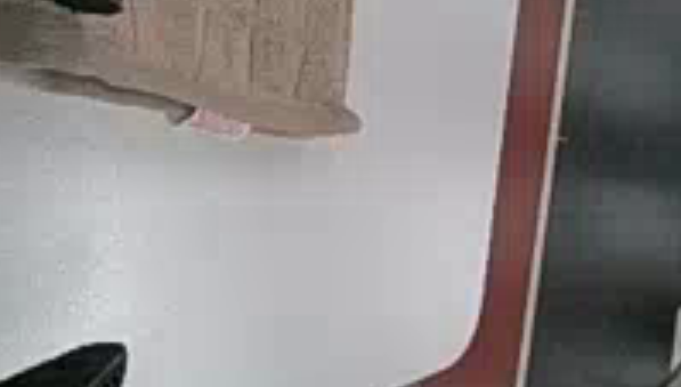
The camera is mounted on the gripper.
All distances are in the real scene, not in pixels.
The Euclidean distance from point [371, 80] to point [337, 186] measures 5.5 cm.
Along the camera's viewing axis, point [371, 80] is 35.5 cm out.
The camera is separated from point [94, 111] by 23.7 cm.
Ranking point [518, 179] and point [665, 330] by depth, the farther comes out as point [665, 330].
